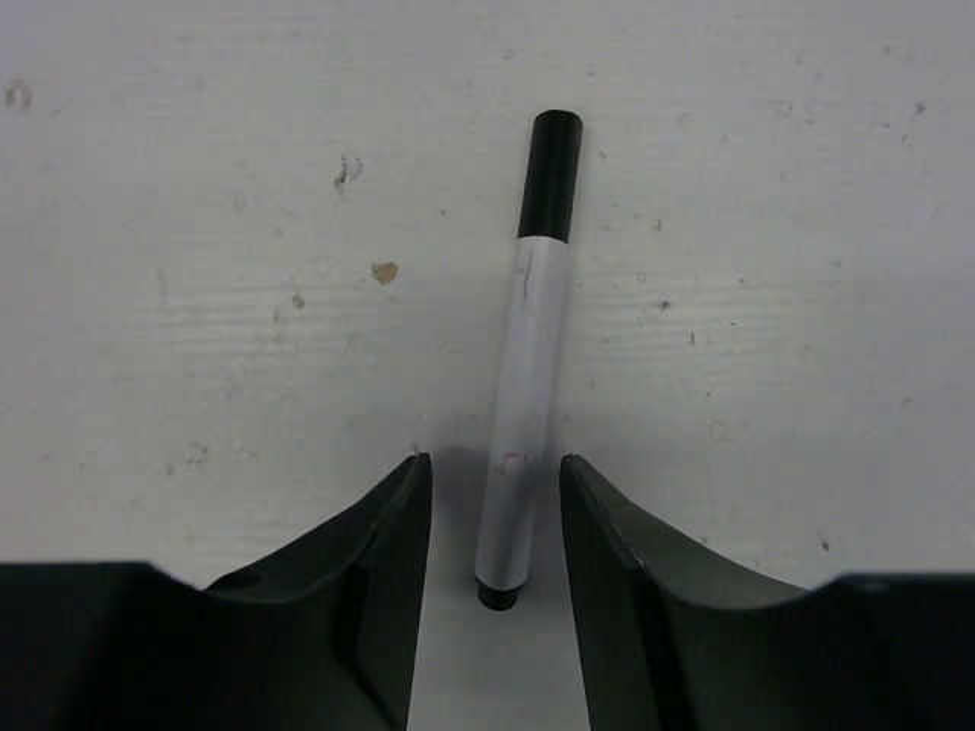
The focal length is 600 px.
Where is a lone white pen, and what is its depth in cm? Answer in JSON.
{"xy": [518, 396], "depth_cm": 15.2}
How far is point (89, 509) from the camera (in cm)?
16.1
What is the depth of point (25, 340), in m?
0.159
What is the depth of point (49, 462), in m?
0.161
